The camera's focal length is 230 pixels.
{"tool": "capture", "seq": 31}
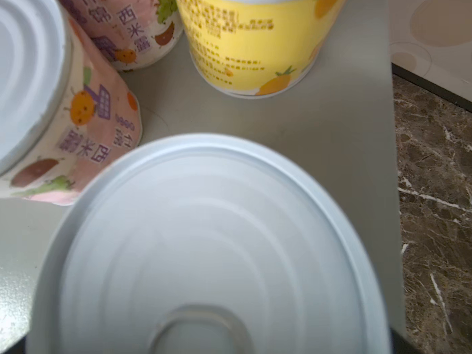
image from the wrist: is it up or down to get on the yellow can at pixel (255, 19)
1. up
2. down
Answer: 1.
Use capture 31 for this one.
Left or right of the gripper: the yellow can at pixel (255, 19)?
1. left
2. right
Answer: 2.
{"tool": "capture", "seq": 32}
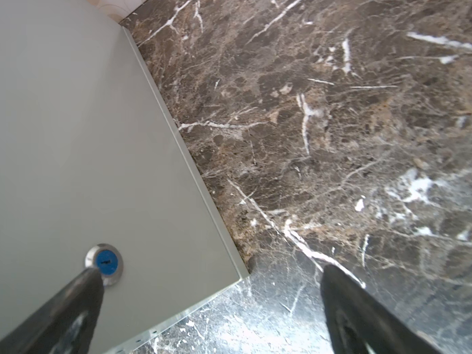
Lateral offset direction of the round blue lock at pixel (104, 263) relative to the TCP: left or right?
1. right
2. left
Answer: 2.
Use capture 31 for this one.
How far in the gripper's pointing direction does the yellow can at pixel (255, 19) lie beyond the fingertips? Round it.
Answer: 2 cm
